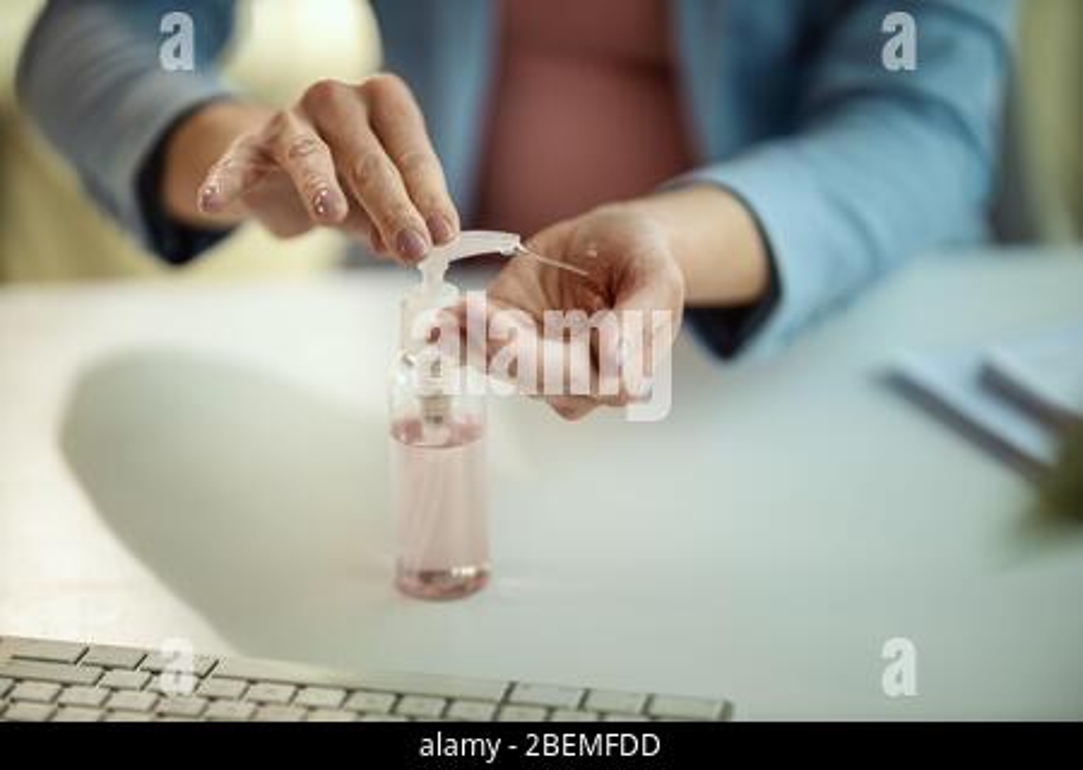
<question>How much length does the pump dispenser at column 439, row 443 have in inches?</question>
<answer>5.1</answer>
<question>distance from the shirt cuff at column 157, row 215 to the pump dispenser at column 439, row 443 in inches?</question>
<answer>9.8</answer>
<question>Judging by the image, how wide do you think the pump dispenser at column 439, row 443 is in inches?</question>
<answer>1.3</answer>
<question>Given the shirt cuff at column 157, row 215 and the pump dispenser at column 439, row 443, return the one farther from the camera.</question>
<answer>shirt cuff</answer>
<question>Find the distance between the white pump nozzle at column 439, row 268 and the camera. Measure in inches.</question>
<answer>31.9</answer>
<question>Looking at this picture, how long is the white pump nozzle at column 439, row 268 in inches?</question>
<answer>1.8</answer>
